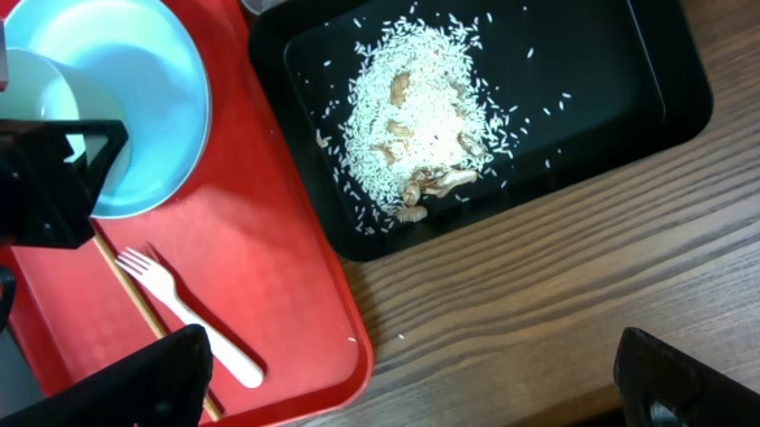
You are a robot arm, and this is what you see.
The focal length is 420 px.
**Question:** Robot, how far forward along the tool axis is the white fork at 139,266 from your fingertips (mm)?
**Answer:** Around 225mm

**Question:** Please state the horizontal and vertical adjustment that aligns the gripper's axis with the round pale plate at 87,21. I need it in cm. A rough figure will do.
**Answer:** Left: 26cm, then up: 6cm

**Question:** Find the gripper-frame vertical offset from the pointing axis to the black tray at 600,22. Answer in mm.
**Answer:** Up: 57mm

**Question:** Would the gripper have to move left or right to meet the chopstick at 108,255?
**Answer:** Left

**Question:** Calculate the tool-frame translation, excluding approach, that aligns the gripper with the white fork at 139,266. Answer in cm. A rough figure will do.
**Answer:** Left: 23cm, then down: 13cm

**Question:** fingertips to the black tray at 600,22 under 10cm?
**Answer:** No

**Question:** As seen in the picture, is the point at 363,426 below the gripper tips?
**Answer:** Yes

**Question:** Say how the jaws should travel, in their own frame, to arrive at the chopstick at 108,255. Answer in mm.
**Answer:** Left: 263mm, then down: 129mm, then forward: 231mm

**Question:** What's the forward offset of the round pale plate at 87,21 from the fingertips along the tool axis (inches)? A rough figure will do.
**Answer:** Around 11in

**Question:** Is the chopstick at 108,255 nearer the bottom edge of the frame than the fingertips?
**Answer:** No

